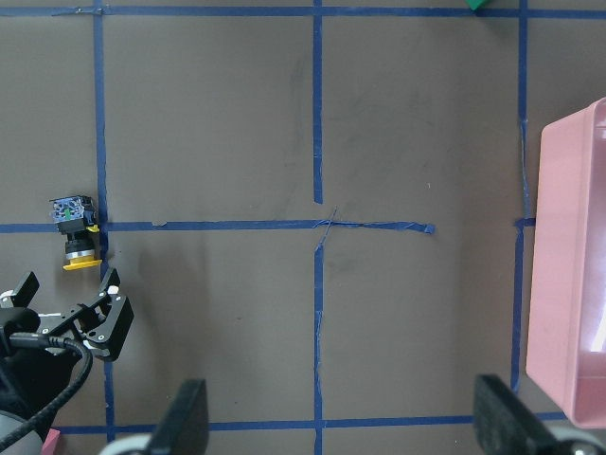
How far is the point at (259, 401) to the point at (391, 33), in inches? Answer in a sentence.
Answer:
The estimated distance from the point at (391, 33) to the point at (259, 401) is 17.5 inches.
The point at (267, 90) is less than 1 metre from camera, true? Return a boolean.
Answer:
true
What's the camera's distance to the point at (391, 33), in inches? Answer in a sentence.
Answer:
Along the camera's viewing axis, the point at (391, 33) is 19.2 inches out.
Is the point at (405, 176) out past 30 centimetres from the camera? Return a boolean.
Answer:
true
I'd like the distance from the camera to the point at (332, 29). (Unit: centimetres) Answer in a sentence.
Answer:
In camera coordinates, the point at (332, 29) has a depth of 48.5 centimetres.
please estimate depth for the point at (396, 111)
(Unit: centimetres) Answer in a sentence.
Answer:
The point at (396, 111) lies at roughly 49.4 centimetres from the camera.
